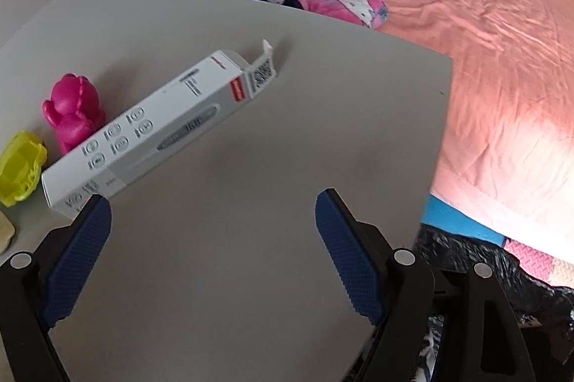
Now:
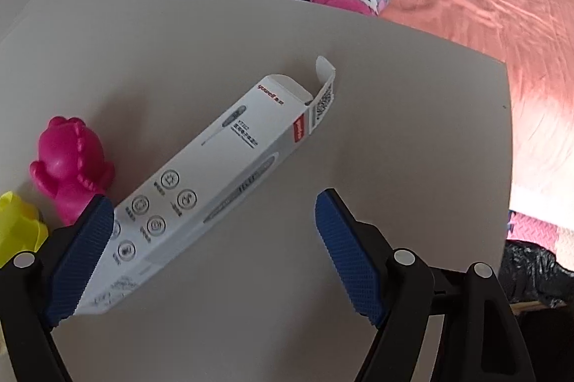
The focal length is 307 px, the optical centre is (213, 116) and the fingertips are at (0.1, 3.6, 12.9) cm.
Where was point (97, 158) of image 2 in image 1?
[94, 104]
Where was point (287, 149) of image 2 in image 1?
[229, 105]
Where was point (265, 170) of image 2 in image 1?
[209, 118]
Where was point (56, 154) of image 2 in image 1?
[63, 97]
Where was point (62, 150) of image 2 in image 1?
[68, 95]
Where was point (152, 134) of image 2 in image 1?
[137, 92]
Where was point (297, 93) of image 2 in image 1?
[238, 62]
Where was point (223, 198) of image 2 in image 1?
[172, 132]
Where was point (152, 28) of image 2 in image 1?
[151, 19]
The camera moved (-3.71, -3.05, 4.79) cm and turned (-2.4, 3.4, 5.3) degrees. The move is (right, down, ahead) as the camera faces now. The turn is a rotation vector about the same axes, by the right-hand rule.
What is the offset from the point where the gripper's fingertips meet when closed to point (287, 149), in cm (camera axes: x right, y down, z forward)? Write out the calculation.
In image 1: (229, 105)
Lens distortion: small
With the camera's turn undone = (229, 105) rotated by (2.4, -3.4, -5.3) degrees = (209, 92)
Shift in x = 209 - 287 = -78 px
Pixels from centre = 209 - 213 = -4 px
Depth = (focal length · move right - pixels from centre · move ahead) / shift = (307 · (-3.71) - (-4) · 4.79) / (-78) = (-1138.97 - (-19.16)) / (-78) = -1119.81 / (-78) = 14.4 cm
Right of the camera = (x - centre x) · depth / focal length = (287 - 213) · 14.4 / 307 = 3.5 cm
Down from the camera = (y - centre y) · depth / focal length = (149 - 116) · 14.4 / 307 = 1.5 cm
Offset = (right, down, depth) - fingertips = (3.5, 1.5, 14.4) - (0.1, 3.6, 12.9) = (3.4, -2.1, 1.5) cm
Would closing now pinch that exact spot? no
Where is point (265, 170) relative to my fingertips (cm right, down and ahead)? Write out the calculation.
In image 1: (209, 118)
Lens distortion: small
With the camera's turn undone = (209, 118) rotated by (2.4, -3.4, -5.3) degrees = (190, 106)
Shift in x = 190 - 265 = -75 px
Pixels from centre = 190 - 213 = -23 px
Depth = (focal length · move right - pixels from centre · move ahead) / shift = (307 · (-3.71) - (-23) · 4.79) / (-75) = (-1138.97 - (-110.17)) / (-75) = -1028.8 / (-75) = 13.7 cm
Right of the camera = (x - centre x) · depth / focal length = (265 - 213) · 13.7 / 307 = 2.3 cm
Down from the camera = (y - centre y) · depth / focal length = (170 - 116) · 13.7 / 307 = 2.4 cm
Offset = (right, down, depth) - fingertips = (2.3, 2.4, 13.7) - (0.1, 3.6, 12.9) = (2.2, -1.2, 0.8) cm
Would closing now pinch that exact spot? maybe
